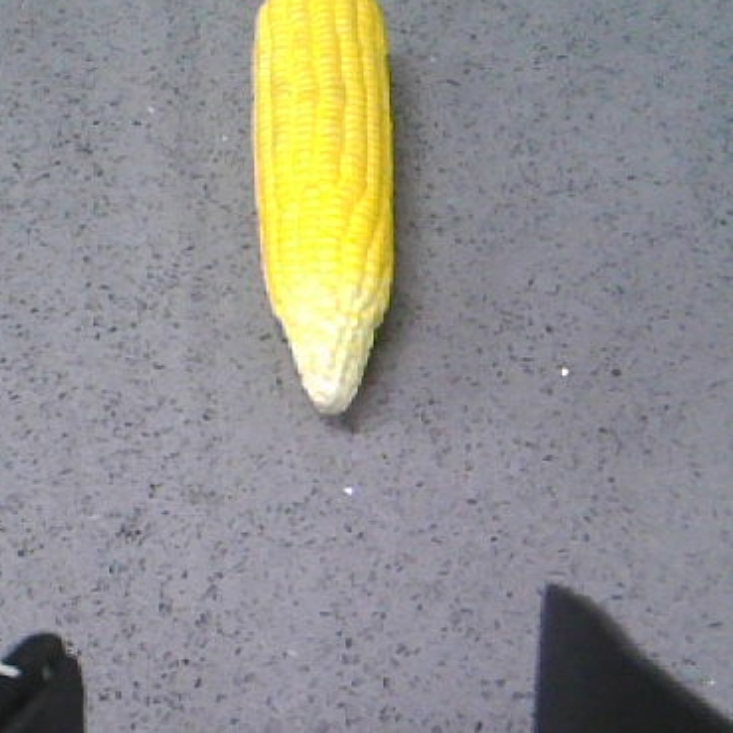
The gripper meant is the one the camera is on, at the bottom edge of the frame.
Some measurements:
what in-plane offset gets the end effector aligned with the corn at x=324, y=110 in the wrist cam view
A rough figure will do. right 4 mm, up 56 mm
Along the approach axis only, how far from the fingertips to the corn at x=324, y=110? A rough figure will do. 246 mm
